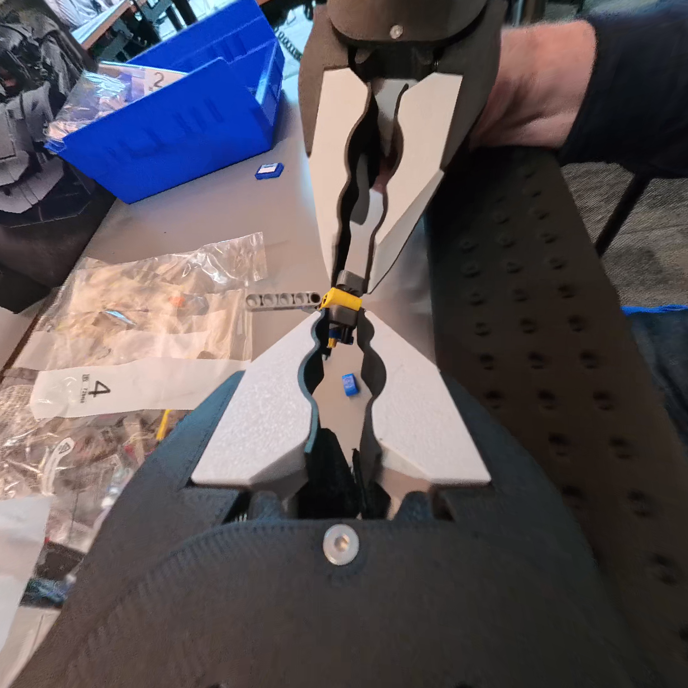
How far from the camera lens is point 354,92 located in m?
0.137

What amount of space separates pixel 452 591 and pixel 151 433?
0.235m

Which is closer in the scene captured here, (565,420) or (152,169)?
(565,420)

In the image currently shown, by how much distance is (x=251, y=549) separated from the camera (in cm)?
4.9

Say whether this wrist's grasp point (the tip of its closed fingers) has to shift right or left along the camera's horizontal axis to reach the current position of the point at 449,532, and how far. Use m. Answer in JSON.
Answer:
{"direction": "right", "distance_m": 0.018}

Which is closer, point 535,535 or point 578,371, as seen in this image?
point 535,535

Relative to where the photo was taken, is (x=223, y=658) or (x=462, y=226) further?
(x=462, y=226)

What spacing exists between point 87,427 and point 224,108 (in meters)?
0.368

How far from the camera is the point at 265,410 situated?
0.261 feet

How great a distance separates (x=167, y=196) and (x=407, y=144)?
0.443m

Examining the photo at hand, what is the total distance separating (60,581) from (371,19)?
0.979 ft

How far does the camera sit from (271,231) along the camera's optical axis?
314mm

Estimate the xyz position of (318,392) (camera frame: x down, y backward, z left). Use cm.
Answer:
(3.5, -20.9, 1.9)

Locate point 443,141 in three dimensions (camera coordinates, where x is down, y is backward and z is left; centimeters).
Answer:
(-9.1, -12.9, -4.5)

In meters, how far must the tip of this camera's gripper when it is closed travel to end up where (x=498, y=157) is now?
0.196

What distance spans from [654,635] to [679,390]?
0.229 meters

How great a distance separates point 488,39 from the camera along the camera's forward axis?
0.124m

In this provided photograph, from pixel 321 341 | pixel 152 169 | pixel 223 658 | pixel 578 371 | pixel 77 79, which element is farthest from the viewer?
pixel 77 79

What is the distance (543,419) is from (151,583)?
0.160m

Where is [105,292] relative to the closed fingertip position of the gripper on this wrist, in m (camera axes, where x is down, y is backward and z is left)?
(-0.034, -0.127, 0.230)

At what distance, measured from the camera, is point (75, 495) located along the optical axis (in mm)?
196

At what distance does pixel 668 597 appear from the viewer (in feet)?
0.346

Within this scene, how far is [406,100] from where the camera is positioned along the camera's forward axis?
13.2 cm

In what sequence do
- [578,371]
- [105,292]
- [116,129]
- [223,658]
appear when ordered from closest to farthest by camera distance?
[223,658] < [578,371] < [105,292] < [116,129]

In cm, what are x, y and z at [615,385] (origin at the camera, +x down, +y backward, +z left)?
(2.0, -14.0, -13.2)

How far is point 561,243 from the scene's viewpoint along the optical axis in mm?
182

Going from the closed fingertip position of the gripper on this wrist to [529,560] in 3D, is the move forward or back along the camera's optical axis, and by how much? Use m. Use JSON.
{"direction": "back", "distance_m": 0.101}
